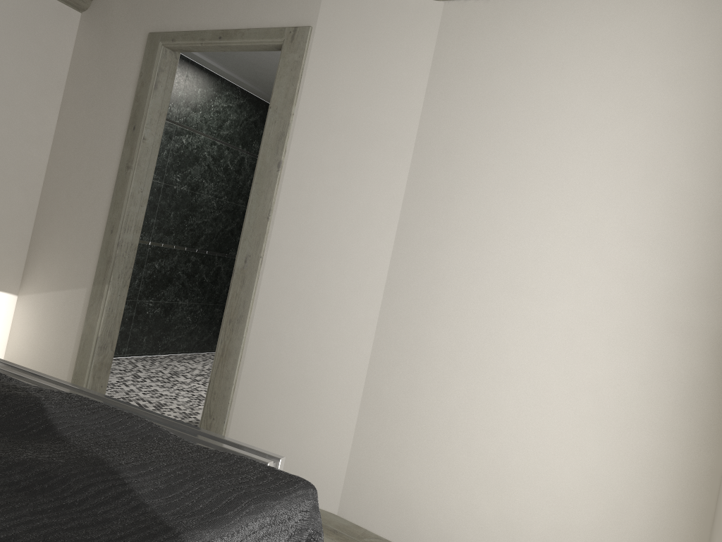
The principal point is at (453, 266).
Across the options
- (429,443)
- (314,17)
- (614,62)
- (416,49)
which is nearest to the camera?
(614,62)

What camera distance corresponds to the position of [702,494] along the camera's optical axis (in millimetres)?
2326

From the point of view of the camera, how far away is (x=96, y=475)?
113 cm

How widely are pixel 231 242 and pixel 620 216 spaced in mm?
5099

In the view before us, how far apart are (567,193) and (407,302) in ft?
3.14

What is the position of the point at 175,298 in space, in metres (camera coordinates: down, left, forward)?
(0.32, 2.73, 6.05)

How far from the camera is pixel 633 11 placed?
8.83 ft

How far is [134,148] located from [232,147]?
2360 millimetres

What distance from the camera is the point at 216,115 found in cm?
612

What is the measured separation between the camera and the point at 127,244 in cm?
411

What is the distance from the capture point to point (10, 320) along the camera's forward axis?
15.0ft

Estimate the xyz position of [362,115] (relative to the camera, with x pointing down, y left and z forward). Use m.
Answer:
(-0.81, 0.49, 3.29)

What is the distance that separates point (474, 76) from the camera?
9.99ft

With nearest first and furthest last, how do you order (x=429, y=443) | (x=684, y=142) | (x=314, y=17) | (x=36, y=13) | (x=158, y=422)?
(x=158, y=422) < (x=684, y=142) < (x=429, y=443) < (x=314, y=17) < (x=36, y=13)

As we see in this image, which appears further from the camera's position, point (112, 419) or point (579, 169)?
point (579, 169)

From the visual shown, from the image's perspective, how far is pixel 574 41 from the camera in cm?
281

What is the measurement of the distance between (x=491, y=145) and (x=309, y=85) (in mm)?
1159

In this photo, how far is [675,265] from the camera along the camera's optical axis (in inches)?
97.5

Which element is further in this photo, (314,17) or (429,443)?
(314,17)

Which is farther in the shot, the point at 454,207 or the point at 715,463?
the point at 454,207

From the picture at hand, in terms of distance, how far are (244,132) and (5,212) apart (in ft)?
8.41

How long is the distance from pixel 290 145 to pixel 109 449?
7.83 feet

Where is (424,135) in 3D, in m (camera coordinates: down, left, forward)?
(-0.67, 0.15, 3.15)
